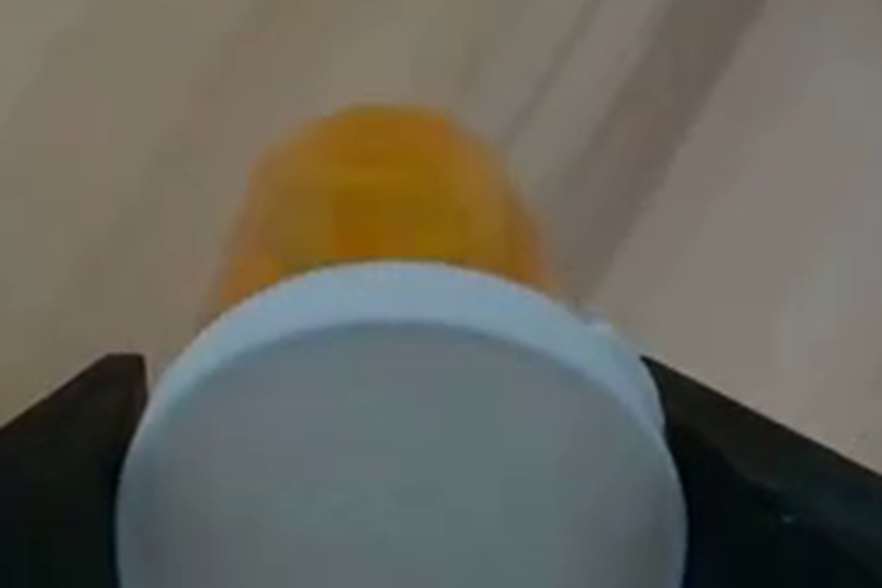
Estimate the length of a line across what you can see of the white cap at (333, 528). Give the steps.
Physical span ~ 4.3 cm
Endpoints: (120, 528), (684, 528)
Span in the image = 684 - 120 = 564 px
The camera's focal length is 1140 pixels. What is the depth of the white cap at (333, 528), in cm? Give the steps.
Distance from the camera = focal length * physical span / span in the image = 1140 * 4.3 / 564 = 8.7 cm
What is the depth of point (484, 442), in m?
0.083
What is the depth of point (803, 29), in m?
0.383
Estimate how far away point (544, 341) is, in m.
0.082
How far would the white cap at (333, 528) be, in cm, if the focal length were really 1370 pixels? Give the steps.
Distance from the camera = focal length * physical span / span in the image = 1370 * 4.3 / 564 = 10.4 cm
